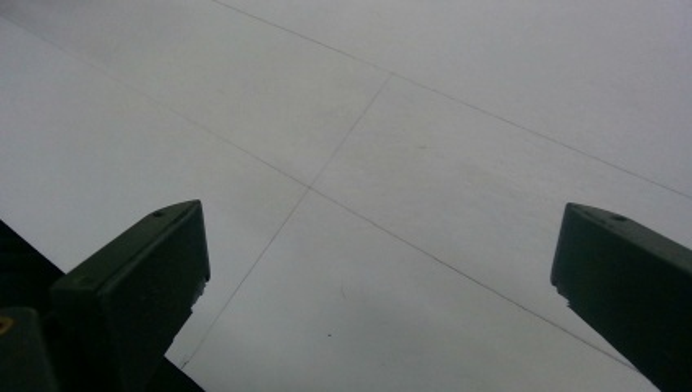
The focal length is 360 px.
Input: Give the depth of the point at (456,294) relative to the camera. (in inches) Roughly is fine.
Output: 7 inches.
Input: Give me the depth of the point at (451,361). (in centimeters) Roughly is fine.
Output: 16 centimeters.
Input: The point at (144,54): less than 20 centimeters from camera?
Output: No.
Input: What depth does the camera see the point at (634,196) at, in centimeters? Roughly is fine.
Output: 18 centimeters.
